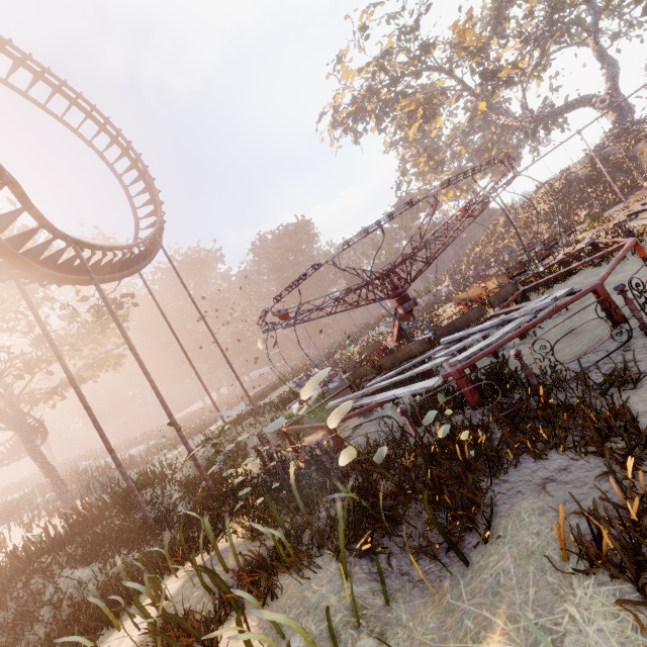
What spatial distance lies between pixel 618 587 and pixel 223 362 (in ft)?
254

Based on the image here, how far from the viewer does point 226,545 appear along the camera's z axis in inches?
275

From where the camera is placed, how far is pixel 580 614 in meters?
2.29

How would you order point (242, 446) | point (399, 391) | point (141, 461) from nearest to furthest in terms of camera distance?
point (399, 391) < point (242, 446) < point (141, 461)

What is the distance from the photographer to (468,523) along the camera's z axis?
3686mm

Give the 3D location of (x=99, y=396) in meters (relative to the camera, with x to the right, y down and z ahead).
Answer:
(-39.91, 13.06, 57.66)

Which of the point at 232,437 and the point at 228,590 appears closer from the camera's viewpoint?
the point at 228,590

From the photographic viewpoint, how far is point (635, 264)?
878cm

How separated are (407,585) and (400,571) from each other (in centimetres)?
27

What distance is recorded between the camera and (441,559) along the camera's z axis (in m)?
3.79

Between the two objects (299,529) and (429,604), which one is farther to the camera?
(299,529)

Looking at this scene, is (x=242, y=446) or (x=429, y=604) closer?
(x=429, y=604)

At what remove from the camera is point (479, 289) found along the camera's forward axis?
43.4 feet

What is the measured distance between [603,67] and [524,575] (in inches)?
1854

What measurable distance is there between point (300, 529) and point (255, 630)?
1.75 meters

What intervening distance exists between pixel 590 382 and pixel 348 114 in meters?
38.0

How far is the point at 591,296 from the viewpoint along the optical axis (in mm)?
8539

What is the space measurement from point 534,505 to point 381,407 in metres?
5.75

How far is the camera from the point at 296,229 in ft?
221

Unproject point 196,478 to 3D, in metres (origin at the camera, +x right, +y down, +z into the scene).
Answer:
(-5.40, 6.60, 13.77)

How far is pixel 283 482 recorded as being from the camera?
8.08m

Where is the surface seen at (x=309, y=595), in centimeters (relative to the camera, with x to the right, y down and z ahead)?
(-17, 337, 400)

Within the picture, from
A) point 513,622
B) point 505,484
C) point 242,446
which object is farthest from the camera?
point 242,446
